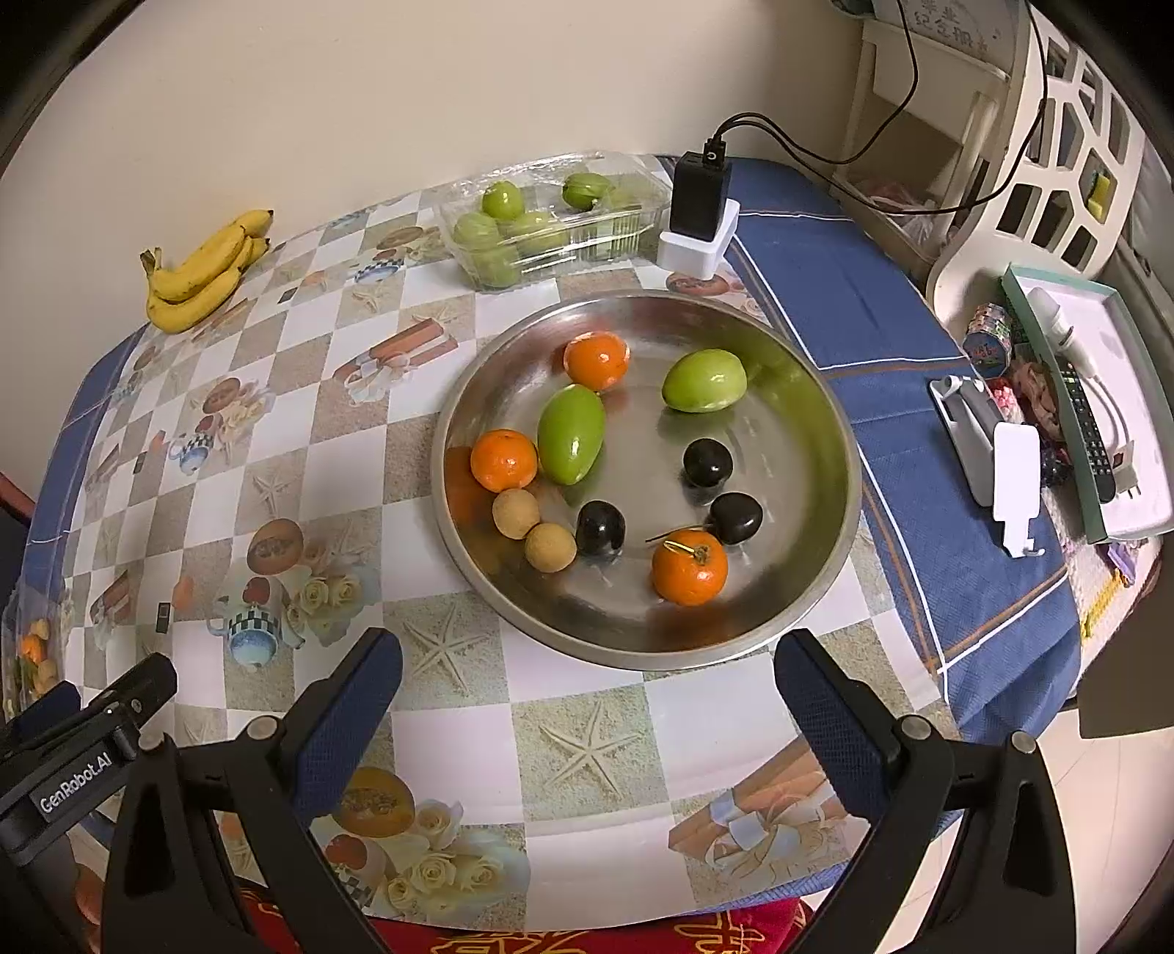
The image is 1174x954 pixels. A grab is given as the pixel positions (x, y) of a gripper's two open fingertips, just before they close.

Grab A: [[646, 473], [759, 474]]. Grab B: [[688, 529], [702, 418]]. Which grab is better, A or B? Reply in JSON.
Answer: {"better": "A", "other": "blocked"}

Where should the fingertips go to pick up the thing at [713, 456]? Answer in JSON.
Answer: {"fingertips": [[650, 486], [756, 457]]}

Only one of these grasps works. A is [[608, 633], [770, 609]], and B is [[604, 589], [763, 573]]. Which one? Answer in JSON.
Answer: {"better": "B", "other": "slips"}

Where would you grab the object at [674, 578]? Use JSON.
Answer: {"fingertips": [[637, 547], [734, 605]]}

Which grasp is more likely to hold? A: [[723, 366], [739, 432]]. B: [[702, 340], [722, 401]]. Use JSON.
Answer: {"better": "A", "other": "finger_hits_object"}

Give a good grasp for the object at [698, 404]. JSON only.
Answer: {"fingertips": [[648, 407], [751, 390]]}

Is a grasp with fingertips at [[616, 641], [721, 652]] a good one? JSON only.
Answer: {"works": false, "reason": "too_narrow"}

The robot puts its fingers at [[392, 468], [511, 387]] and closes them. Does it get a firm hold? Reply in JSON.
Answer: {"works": false, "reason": "finger_hits_object"}

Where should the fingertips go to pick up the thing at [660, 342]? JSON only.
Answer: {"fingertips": [[469, 596], [601, 495]]}

